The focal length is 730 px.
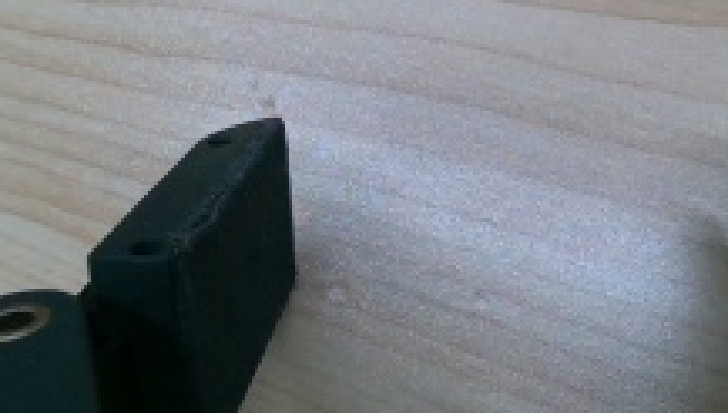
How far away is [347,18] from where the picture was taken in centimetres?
12.6

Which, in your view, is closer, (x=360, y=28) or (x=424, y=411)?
(x=424, y=411)

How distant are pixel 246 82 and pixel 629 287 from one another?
0.068 m

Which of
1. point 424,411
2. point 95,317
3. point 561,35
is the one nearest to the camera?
point 95,317

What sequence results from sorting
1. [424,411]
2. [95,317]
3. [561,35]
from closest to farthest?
1. [95,317]
2. [424,411]
3. [561,35]

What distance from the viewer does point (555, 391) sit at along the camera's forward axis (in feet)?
0.316

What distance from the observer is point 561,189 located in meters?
0.108

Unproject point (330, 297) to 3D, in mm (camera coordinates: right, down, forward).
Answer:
(-4, 13, 106)

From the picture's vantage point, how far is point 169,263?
0.065m

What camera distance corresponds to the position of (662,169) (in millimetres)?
107

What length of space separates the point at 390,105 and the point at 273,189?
0.036m

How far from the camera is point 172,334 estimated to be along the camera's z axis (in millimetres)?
68

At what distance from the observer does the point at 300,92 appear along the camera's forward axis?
0.395ft

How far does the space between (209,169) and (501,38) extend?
0.061 metres

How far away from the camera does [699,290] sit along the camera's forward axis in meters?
0.099

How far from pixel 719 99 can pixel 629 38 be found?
0.018 meters

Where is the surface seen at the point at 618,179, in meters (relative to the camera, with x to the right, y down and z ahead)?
(0.039, -0.004, 0.107)

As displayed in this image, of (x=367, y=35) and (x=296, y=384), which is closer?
(x=296, y=384)

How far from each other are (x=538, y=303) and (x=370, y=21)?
0.056 meters

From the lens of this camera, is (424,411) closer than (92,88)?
Yes

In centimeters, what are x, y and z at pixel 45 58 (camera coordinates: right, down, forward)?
(-5.3, -2.5, 12.9)

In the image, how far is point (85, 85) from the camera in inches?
4.95

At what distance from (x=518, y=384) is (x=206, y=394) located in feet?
0.145
